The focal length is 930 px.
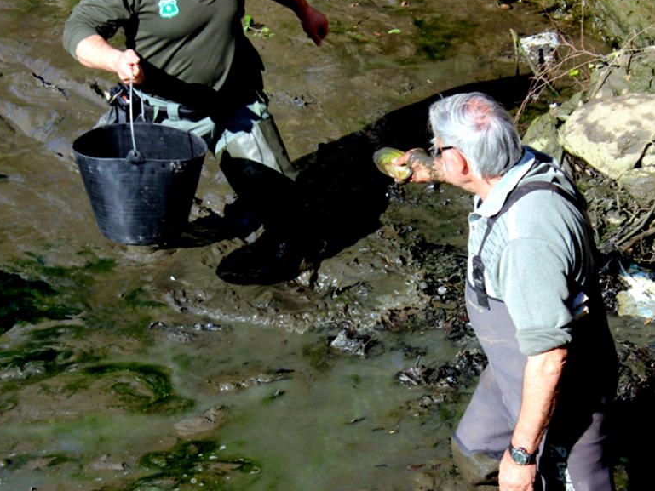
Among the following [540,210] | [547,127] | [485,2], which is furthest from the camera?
[485,2]

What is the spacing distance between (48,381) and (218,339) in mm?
971

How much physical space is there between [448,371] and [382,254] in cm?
114

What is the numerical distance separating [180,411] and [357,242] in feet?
5.91

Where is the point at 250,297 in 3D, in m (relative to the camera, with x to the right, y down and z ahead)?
(-0.47, 0.32, 5.71)

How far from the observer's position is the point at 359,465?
456cm

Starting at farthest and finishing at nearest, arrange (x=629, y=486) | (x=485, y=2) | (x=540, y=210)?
(x=485, y=2) → (x=629, y=486) → (x=540, y=210)

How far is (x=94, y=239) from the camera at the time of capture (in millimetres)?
6248

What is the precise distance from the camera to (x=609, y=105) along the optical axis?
6.58m

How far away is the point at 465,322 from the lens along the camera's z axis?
545 cm

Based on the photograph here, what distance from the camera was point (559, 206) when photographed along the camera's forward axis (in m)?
3.12

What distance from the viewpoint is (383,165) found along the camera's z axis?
647 centimetres

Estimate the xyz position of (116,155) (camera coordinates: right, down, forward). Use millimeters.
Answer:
(-1180, -505, 5237)

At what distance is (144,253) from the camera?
241 inches

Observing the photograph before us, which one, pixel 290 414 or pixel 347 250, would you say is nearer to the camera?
pixel 290 414

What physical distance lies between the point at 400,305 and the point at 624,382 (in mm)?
1390

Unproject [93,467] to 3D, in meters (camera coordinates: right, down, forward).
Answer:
(-1.13, 1.07, 4.51)

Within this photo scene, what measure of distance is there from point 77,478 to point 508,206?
2545mm

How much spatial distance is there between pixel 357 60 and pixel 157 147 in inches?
127

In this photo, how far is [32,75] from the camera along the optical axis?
7.85 meters

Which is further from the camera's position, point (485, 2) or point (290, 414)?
point (485, 2)

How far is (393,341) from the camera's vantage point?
5.39m

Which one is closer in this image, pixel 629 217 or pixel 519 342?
pixel 519 342
